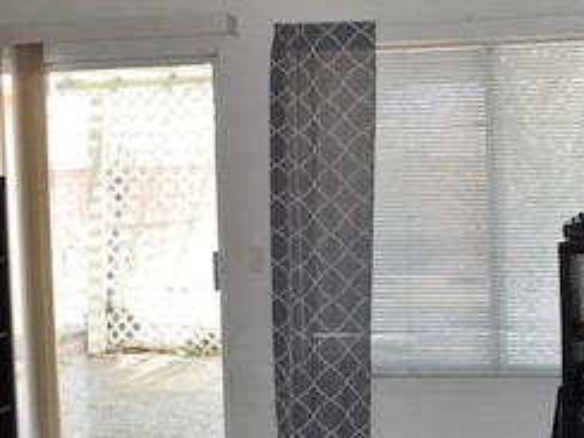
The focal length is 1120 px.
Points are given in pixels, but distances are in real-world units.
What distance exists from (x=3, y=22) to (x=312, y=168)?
1.75m

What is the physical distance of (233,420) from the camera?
18.1 feet

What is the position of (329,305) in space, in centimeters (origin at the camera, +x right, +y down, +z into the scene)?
(18, 40, 525)

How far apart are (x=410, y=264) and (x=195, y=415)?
1.54 metres

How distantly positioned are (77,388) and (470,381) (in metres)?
2.10

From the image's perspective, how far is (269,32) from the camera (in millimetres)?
5332

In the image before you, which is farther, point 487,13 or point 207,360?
point 207,360

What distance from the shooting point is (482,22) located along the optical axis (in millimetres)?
4993

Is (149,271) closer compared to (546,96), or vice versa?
(546,96)

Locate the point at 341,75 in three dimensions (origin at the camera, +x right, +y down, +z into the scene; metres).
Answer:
(0.23, -0.66, 5.15)

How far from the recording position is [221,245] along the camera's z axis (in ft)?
18.0

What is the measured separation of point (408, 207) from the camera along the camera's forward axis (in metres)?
5.21

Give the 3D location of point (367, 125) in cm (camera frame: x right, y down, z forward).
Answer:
(35, -43, 513)

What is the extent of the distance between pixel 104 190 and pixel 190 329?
83 cm

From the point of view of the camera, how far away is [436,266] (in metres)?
5.20

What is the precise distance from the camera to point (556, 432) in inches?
191

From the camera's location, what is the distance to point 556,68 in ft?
16.2

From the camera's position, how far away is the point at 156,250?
580 cm

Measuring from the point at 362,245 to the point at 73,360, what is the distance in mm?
1766

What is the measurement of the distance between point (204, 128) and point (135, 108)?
1.26 feet
